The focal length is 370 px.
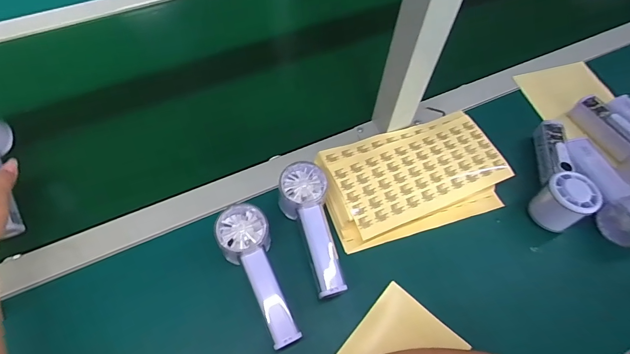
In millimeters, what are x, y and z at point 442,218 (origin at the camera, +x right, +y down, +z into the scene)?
(163, 53, 473)

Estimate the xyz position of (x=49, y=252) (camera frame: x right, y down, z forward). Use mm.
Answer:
(-301, 86, 420)

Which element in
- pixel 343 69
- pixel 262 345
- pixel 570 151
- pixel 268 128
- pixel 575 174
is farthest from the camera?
pixel 268 128

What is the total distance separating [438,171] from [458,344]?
0.200 m

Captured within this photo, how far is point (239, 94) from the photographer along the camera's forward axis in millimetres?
973

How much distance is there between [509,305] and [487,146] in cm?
22.9

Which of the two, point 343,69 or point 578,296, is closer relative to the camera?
point 578,296

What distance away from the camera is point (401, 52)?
0.404 metres

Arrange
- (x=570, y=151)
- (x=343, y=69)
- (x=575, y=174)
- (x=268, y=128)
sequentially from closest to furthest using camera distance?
(x=575, y=174)
(x=570, y=151)
(x=343, y=69)
(x=268, y=128)

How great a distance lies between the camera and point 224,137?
1032mm

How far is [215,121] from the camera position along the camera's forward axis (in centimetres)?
102.2

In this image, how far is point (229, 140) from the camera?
1.031m

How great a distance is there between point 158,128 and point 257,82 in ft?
1.075

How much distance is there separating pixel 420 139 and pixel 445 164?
47mm

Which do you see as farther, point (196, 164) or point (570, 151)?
point (196, 164)

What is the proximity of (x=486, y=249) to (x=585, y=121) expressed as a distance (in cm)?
23.8

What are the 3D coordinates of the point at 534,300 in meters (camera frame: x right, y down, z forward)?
(0.297, 0.167, 0.500)

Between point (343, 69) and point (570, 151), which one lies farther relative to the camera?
point (343, 69)

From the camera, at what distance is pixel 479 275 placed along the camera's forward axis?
519 mm

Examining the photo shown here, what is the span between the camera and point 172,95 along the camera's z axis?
1.013 meters

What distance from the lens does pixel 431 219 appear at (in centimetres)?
47.2

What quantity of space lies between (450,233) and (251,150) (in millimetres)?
656

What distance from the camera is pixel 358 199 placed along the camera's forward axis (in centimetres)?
44.6
